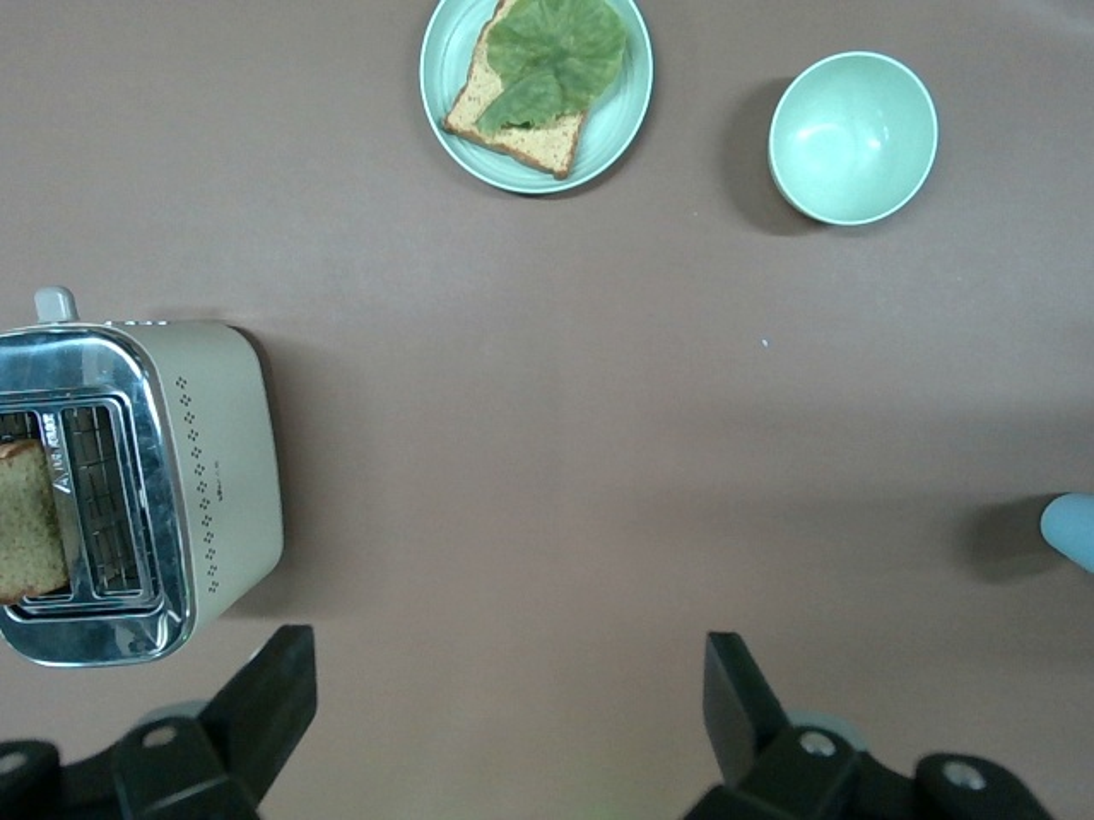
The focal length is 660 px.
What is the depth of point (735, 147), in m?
0.584
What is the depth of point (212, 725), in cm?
11.4
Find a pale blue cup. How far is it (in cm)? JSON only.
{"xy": [852, 144], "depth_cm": 56.8}
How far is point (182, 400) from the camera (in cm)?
47.9
